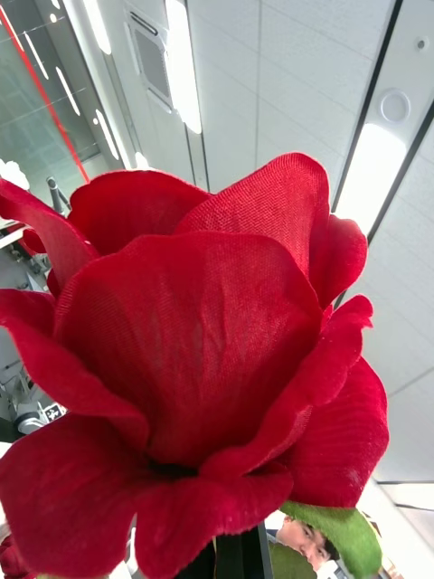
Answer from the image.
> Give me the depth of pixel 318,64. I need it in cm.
Approx. 208.2 cm
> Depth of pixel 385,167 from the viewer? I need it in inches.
Approx. 82.2 in
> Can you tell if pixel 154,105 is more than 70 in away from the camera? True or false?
True
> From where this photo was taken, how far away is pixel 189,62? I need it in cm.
Approx. 317.0 cm
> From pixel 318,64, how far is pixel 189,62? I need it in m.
Approx. 1.552 m
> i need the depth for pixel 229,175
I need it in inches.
Approx. 149.3 in
